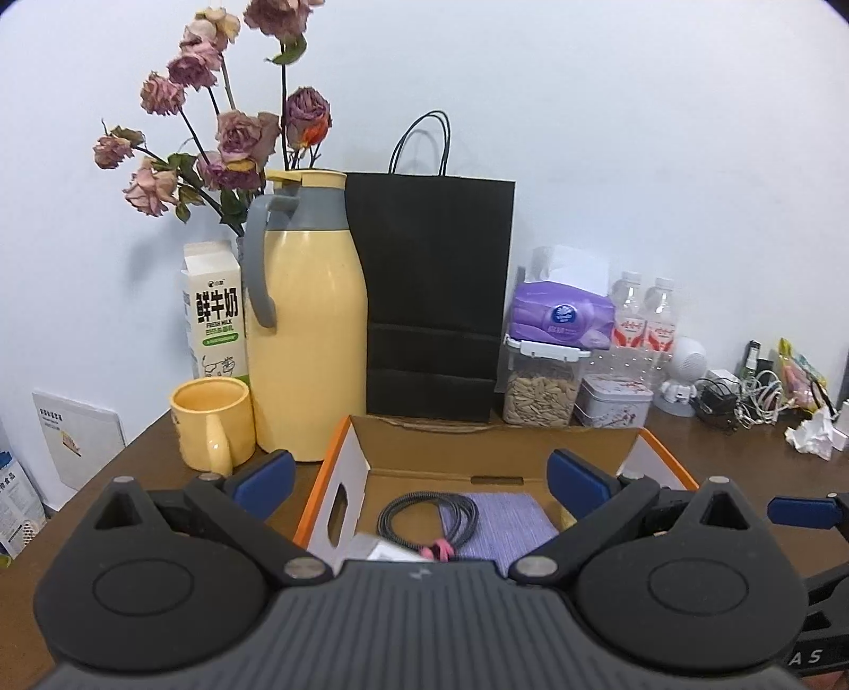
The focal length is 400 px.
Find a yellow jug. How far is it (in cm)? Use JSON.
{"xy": [308, 303], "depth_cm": 37.3}
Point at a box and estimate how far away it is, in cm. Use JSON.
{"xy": [375, 460], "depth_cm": 40.8}
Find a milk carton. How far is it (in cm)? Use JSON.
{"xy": [210, 274], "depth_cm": 44.7}
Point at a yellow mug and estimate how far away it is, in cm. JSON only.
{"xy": [225, 437], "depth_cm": 34.7}
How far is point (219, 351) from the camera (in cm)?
48.1
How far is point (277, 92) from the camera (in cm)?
51.8
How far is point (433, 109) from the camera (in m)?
0.53
